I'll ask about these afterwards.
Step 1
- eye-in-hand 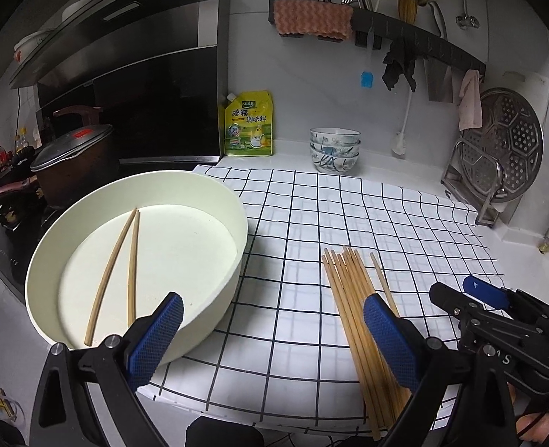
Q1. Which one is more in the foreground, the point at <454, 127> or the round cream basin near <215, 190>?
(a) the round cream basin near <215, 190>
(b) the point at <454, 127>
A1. a

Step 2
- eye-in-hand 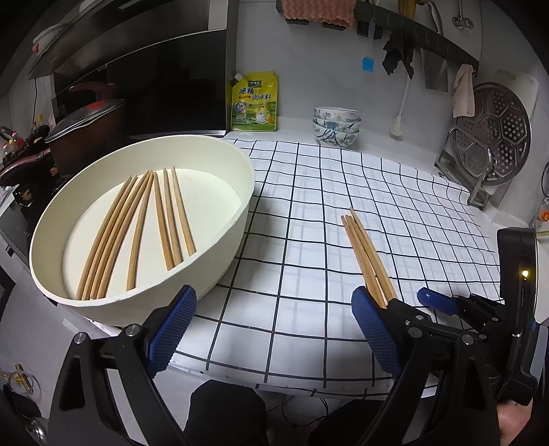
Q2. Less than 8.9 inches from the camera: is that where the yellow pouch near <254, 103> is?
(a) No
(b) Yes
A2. a

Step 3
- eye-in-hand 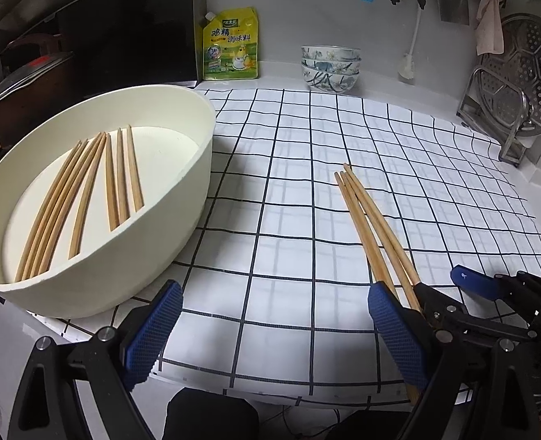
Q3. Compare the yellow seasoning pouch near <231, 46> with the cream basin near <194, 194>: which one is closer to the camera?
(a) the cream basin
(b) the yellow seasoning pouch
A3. a

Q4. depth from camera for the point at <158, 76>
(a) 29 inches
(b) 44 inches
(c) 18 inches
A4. c

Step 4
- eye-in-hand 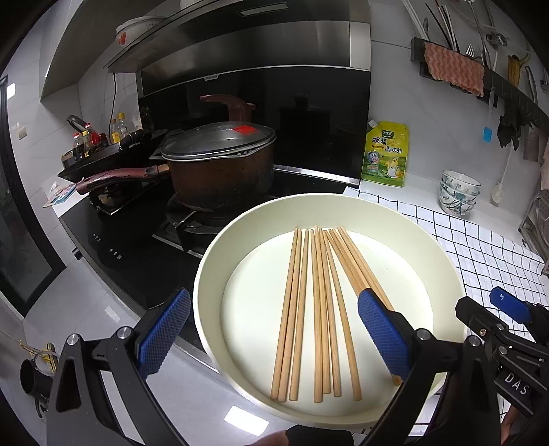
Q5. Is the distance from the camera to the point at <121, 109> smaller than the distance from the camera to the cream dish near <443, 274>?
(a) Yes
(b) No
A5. b

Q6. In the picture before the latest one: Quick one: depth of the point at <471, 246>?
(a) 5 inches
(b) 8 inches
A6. b

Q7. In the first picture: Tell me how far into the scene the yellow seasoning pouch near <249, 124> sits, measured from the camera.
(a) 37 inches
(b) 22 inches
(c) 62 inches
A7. b

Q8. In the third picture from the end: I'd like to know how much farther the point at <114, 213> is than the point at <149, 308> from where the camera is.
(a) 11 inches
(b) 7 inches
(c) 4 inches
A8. c

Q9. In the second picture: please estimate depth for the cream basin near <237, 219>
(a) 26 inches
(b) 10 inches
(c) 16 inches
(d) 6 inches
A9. d

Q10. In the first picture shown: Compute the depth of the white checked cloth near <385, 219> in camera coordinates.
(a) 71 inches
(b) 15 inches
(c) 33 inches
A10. b

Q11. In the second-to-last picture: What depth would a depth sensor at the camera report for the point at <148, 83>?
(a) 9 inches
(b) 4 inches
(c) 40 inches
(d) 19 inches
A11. d

